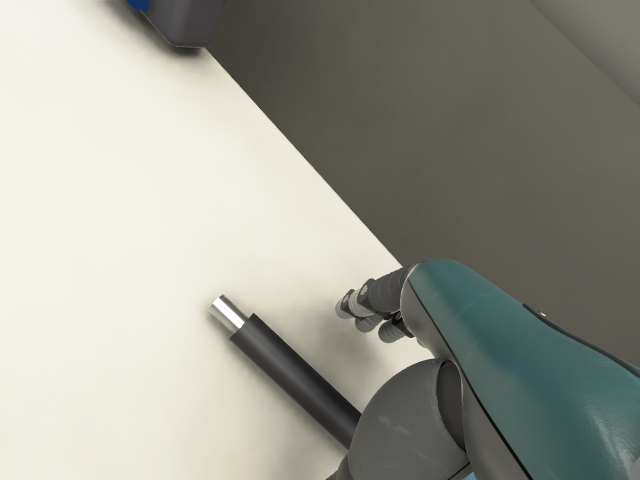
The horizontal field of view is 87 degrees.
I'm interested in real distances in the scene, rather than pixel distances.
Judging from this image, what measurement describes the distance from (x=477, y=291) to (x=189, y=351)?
0.478 feet

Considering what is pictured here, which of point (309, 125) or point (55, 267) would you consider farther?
point (309, 125)

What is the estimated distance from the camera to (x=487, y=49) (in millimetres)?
484

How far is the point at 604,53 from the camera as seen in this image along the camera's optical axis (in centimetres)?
47.7

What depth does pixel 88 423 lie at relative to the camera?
14.2 centimetres

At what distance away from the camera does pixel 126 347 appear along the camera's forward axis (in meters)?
0.165

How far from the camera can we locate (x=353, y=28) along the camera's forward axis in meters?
0.574

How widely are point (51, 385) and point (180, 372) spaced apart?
5.2 cm

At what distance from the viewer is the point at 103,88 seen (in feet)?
0.808

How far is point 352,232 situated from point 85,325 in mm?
210

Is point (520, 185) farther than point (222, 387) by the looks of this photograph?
Yes

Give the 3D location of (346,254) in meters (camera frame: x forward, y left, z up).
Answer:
(0.287, -0.023, -0.012)

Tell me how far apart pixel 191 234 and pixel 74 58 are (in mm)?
165

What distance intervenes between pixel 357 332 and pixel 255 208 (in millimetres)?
121

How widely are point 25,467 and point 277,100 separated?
703mm

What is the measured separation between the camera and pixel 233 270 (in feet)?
0.722

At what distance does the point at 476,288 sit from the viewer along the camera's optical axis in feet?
0.353

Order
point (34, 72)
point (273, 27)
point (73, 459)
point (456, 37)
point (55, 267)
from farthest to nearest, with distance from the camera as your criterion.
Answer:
point (273, 27)
point (456, 37)
point (34, 72)
point (55, 267)
point (73, 459)

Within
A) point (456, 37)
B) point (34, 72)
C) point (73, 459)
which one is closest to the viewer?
point (73, 459)

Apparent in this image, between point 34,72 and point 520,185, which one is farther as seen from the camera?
point 520,185

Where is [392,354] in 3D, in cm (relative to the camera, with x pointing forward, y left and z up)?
(25.3, -5.4, -8.6)

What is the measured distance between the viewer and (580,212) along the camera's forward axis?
0.499m

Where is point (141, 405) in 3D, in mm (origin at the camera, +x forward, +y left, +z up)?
(155, 82, -76)
